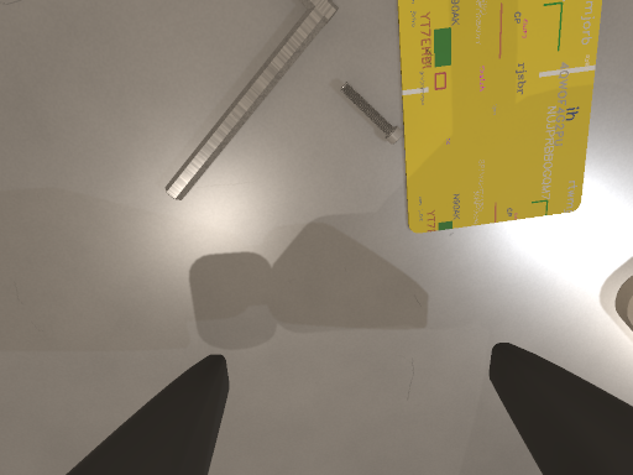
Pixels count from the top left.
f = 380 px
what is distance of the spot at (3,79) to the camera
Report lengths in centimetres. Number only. 9.8
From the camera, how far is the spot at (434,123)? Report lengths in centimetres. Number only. 10.7
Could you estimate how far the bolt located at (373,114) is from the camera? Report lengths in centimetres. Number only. 10.3
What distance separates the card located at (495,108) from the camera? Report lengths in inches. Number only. 4.2
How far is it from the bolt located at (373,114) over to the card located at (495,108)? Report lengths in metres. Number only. 0.035
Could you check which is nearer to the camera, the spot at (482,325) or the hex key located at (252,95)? hex key located at (252,95)
